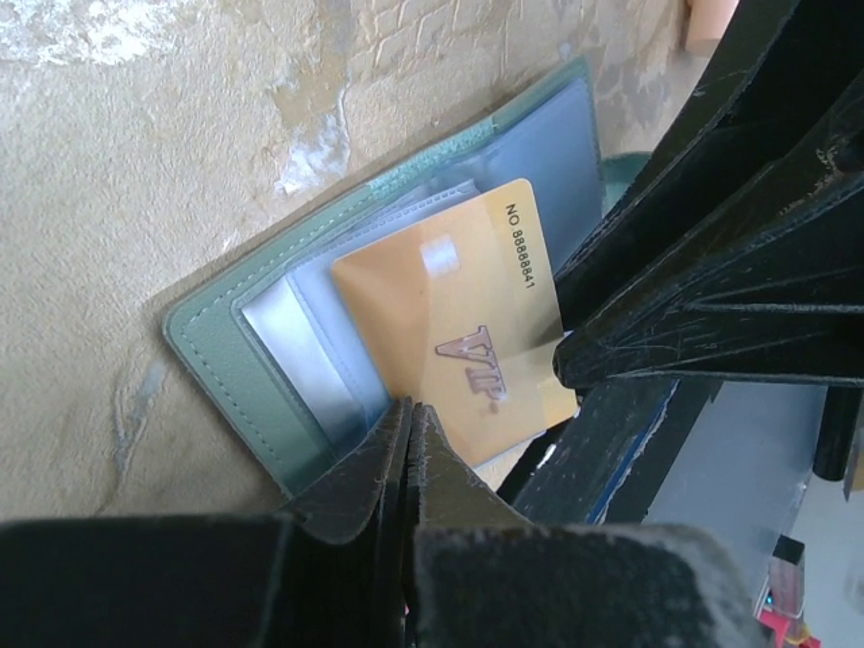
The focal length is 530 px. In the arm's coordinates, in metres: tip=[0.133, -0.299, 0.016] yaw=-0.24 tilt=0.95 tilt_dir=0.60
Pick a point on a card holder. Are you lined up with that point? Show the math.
Card holder: at (537, 138)
Going straight down, the gripper lands at: (393, 408)
Offset right in the image ≈ 0.046 m
Offset up in the image ≈ 0.079 m
Image right, in the arm's axes = (cos(yaw), sin(yaw)) = (cos(-0.24), sin(-0.24)) = (0.971, -0.238)
Image up, in the arm's axes = (-sin(yaw), cos(yaw)) = (0.238, 0.971)
Move = offset right × image right + offset up × image up = 0.046 × (0.971, -0.238) + 0.079 × (0.238, 0.971) = (0.063, 0.066) m
New position = tip + move = (0.133, -0.299) + (0.063, 0.066) = (0.196, -0.233) m
Length of the move = √(0.063² + 0.066²) = 0.091 m
Lined up (within 0.02 m)? 0.091 ≥ 0.02, so no
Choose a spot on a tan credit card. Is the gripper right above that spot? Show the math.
Tan credit card: at (451, 300)
Going straight down, the gripper lands at: (393, 408)
Offset right in the image ≈ 0.005 m
Offset up in the image ≈ 0.033 m
Image right, in the arm's axes = (cos(yaw), sin(yaw)) = (cos(-0.24), sin(-0.24)) = (0.971, -0.238)
Image up, in the arm's axes = (-sin(yaw), cos(yaw)) = (0.238, 0.971)
Move = offset right × image right + offset up × image up = 0.005 × (0.971, -0.238) + 0.033 × (0.238, 0.971) = (0.013, 0.031) m
New position = tip + move = (0.133, -0.299) + (0.013, 0.031) = (0.146, -0.268) m
Length of the move = √(0.013² + 0.031²) = 0.034 m
Lined up (within 0.02 m)? 0.034 ≥ 0.02, so no
